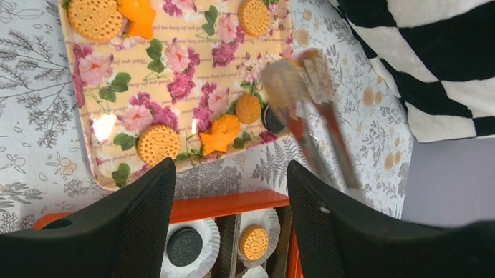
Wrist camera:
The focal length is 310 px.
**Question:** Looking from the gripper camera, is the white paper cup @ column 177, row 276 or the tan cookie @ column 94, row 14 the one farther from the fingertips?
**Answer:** the white paper cup

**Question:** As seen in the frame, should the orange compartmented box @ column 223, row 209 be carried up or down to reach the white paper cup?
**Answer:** down

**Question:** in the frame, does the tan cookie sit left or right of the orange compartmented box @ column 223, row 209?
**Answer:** left

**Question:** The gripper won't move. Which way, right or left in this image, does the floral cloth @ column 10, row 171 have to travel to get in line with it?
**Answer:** right

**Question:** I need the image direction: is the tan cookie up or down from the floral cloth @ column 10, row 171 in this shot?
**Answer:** up

